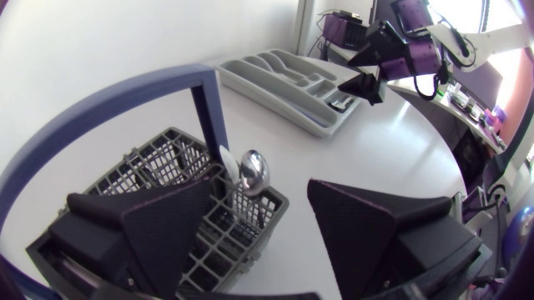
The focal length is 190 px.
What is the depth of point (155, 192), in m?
0.061
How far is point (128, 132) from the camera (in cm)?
34.8
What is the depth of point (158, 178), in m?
0.147
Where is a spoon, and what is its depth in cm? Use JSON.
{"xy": [254, 172], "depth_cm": 12.7}
